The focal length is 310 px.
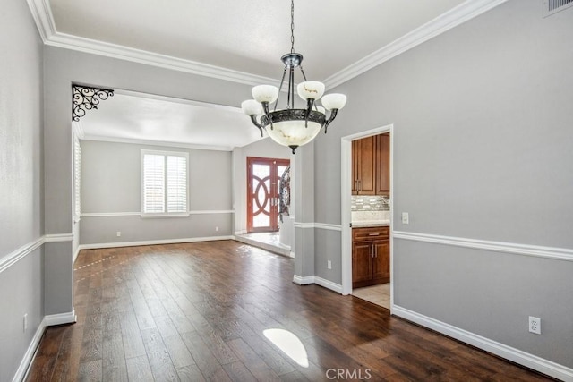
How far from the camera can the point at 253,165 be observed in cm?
977

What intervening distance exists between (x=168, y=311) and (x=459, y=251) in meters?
3.12

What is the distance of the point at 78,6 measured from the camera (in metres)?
2.73

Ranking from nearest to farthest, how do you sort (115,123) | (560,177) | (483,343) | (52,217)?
(560,177) < (483,343) < (52,217) < (115,123)

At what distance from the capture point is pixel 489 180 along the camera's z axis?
2615mm

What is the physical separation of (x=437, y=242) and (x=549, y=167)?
110 centimetres

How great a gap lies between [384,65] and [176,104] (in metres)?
3.25

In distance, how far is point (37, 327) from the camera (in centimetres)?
283

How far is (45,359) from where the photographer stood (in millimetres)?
2543

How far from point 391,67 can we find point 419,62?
37cm

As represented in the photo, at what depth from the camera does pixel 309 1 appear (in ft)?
8.68

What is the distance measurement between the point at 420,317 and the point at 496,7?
9.41 ft

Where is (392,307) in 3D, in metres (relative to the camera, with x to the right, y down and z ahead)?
(1.17, 1.28, 3.45)

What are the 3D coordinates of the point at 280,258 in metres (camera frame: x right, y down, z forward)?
(-0.12, 1.43, 6.56)

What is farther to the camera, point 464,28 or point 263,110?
point 464,28

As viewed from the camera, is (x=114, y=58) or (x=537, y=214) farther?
(x=114, y=58)

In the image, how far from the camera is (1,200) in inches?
74.0

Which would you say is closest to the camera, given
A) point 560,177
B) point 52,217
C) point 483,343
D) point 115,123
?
point 560,177

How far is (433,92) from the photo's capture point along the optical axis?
3055mm

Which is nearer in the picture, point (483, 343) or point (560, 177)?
point (560, 177)

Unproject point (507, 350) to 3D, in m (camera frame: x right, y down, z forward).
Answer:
(1.75, 1.27, 2.48)

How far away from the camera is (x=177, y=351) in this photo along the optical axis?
2662mm

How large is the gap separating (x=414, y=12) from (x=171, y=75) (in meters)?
2.73
